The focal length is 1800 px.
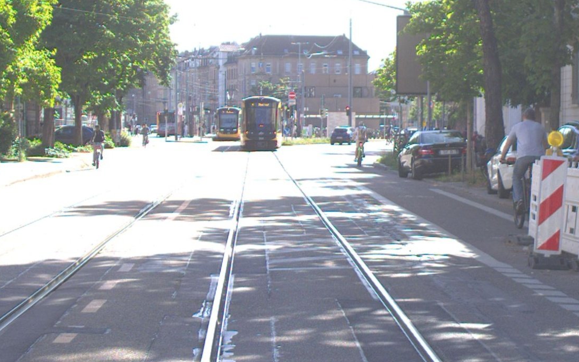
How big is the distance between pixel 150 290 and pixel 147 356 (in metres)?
4.58

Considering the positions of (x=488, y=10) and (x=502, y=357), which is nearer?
(x=502, y=357)

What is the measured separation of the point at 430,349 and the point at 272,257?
7.96 meters

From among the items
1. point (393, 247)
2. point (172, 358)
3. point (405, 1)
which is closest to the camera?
point (172, 358)

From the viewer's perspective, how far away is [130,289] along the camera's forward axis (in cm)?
1628

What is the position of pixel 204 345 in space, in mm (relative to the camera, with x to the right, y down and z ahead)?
(-585, 1130, 12464)

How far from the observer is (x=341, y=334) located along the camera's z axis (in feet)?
42.6

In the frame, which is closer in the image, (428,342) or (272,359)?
(272,359)

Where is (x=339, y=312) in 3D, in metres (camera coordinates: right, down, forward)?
(0.40, 1.06, 14.55)

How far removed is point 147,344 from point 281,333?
4.13ft

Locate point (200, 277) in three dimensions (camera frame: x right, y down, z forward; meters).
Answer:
(-0.87, 0.94, 17.73)

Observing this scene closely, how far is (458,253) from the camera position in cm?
2117

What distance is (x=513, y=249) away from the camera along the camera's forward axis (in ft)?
74.9

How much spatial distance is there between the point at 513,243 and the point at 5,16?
122ft

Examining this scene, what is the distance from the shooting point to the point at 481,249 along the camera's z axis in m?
22.5

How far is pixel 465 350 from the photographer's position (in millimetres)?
12258

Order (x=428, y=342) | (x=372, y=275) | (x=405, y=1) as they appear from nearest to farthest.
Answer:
(x=428, y=342) < (x=372, y=275) < (x=405, y=1)

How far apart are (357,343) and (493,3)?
3198cm

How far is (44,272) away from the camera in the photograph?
1802 cm

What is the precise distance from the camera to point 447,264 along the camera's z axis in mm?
19605

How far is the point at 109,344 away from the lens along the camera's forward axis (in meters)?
12.3

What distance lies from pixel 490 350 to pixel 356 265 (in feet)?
23.1

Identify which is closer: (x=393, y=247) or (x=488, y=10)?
(x=393, y=247)
